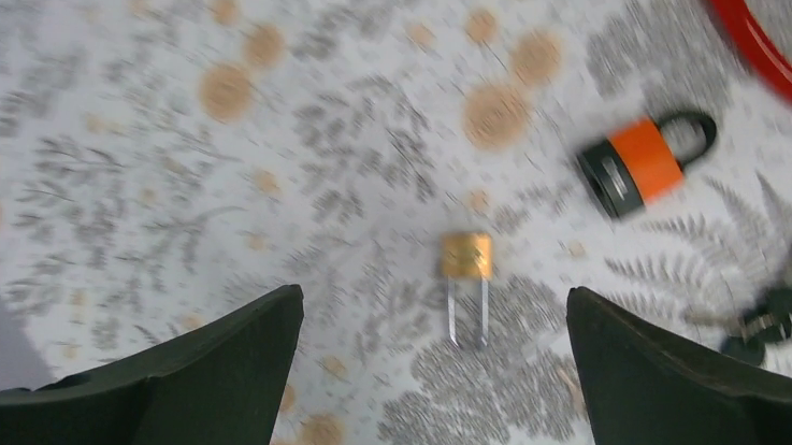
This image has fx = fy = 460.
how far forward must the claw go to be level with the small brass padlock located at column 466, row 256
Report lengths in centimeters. 8.8cm.
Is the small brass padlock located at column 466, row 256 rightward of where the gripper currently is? Yep.
